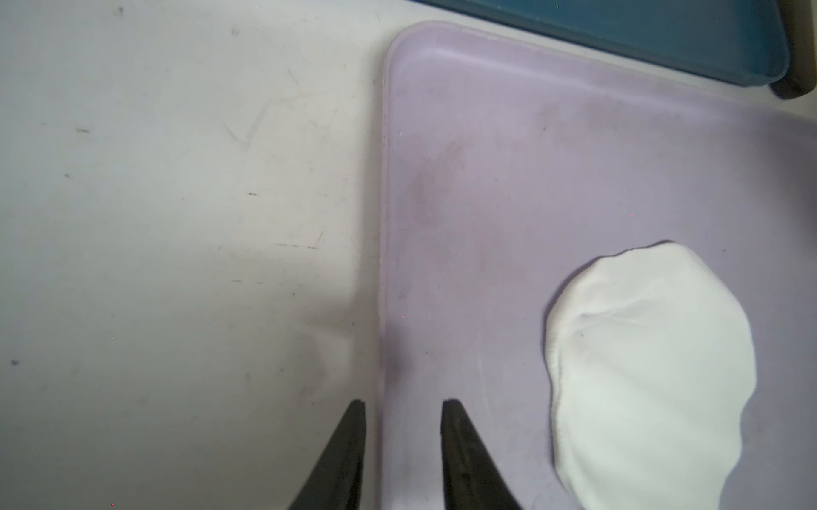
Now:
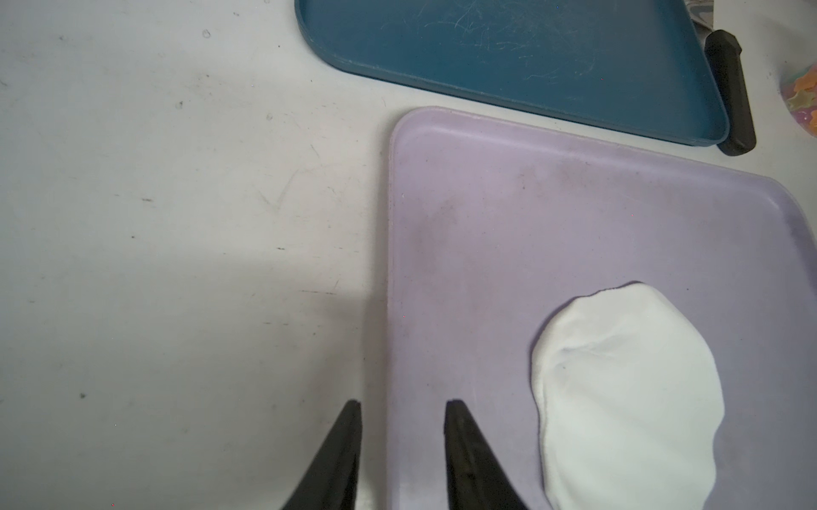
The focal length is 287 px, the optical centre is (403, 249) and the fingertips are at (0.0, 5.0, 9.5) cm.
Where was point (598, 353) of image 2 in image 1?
[620, 319]
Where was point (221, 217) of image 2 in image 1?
[177, 155]
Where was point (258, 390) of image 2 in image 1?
[229, 358]
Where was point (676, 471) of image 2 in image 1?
[699, 447]
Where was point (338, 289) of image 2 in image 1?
[322, 243]
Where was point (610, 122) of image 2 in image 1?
[651, 50]
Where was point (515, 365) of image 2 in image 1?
[527, 332]
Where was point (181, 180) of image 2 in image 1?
[125, 107]
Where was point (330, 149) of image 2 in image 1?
[312, 75]
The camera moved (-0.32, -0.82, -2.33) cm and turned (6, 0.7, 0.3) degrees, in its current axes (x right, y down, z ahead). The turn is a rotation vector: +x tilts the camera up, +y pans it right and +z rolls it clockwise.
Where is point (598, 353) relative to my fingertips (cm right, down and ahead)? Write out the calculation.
Same point in image 1: (620, 319)
Lens distortion: small
Corrected for the turn = (620, 319) rotated by (-6, -0.7, -0.3) degrees = (622, 350)
Disparity in x = 622 - 598 = 24 px
Pixels from centre = 622 - 403 = 219 px
Depth = (focal length × move right - pixels from centre × move ahead) / disparity = (287 × (-0.32) - 219 × (-2.33)) / 24 = (-91.84 - (-510.27)) / 24 = 418.43 / 24 = 17.4 cm
Right of the camera ≈ 11.8 cm
Down from the camera ≈ 5.9 cm
From the fingertips = (right, down, depth) - fingertips = (11.8, 5.9, 17.4) - (0.0, 5.0, 9.5) = (11.8, 0.9, 7.9) cm
If I closed now, would that point be between the fingertips? no
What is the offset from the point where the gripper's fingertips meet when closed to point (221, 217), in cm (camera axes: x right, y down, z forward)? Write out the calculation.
Same point in image 1: (177, 155)
Lens distortion: small
Corrected for the turn = (177, 155) rotated by (-6, -0.7, -0.3) degrees = (177, 188)
Disparity in x = 177 - 221 = -44 px
Pixels from centre = 177 - 403 = -226 px
Depth = (focal length × move right - pixels from centre × move ahead) / disparity = (287 × (-0.32) - (-226) × (-2.33)) / (-44) = (-91.84 - 526.58) / (-44) = -618.42 / (-44) = 14.1 cm
Right of the camera ≈ -8.9 cm
Down from the camera ≈ -1.4 cm
From the fingertips = (right, down, depth) - fingertips = (-8.9, -1.4, 14.1) - (0.0, 5.0, 9.5) = (-8.9, -6.4, 4.6) cm
If I closed now, would that point be between the fingertips? no
